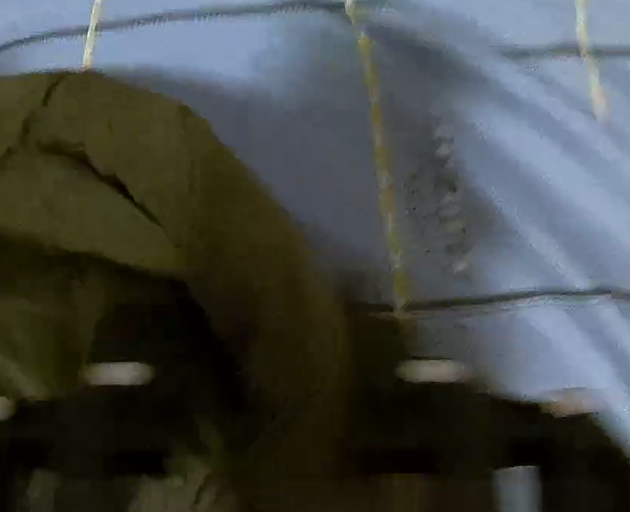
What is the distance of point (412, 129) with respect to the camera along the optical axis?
213mm

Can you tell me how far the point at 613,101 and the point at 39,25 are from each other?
34.3 centimetres

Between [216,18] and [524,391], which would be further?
[216,18]

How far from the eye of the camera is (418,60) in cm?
21.6

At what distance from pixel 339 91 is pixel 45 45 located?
178 millimetres

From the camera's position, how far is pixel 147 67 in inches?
8.70

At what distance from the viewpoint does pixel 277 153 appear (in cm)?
21.4

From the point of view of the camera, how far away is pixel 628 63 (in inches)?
8.33

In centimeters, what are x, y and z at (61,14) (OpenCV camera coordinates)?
(-15.4, -14.1, 22.5)

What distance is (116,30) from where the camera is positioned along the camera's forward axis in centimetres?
22.4

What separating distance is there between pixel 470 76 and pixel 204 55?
0.138 m

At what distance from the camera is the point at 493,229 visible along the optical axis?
8.10 inches

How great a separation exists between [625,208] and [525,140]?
67 mm

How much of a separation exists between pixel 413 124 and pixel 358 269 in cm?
7.3

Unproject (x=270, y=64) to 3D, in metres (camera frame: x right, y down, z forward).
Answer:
(-0.022, -0.095, 0.219)

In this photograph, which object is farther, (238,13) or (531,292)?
(238,13)

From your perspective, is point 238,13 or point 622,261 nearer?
point 622,261

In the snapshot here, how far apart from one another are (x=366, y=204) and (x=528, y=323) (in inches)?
3.75

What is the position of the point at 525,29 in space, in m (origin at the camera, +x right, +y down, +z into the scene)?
(0.119, -0.117, 0.216)

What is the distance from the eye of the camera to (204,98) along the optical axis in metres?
0.218

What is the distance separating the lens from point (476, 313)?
20.3 cm
